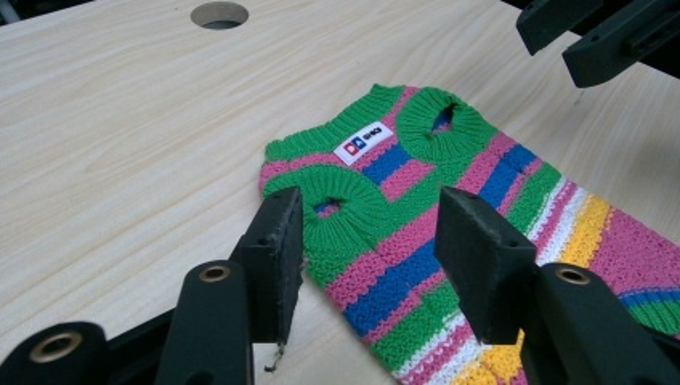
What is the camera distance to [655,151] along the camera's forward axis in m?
0.25

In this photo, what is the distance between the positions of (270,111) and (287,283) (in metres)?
0.18

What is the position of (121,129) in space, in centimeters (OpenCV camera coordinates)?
(-13.7, -3.9, 21.7)

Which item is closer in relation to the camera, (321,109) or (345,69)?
(321,109)

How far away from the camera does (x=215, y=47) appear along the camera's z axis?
0.904 feet

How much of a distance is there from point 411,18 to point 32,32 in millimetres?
314

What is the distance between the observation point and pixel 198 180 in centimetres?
20.0

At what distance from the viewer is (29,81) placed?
0.24 m

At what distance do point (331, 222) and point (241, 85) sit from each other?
5.34 inches

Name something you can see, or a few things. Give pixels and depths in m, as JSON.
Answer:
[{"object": "green armhole cuff", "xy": [332, 202], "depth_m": 0.193}, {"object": "white label", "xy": [366, 143], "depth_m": 0.210}]

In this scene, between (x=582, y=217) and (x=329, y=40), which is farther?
(x=329, y=40)

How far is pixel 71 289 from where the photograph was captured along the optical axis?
0.520 feet

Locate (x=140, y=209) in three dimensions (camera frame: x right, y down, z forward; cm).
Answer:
(-10.6, 0.9, 18.5)

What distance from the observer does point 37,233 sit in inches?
6.80

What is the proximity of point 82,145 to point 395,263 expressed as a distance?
0.644 feet

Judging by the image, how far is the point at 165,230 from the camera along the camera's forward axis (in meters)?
0.18

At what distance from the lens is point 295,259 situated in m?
0.09

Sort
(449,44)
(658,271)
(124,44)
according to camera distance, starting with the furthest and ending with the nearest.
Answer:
(449,44)
(124,44)
(658,271)
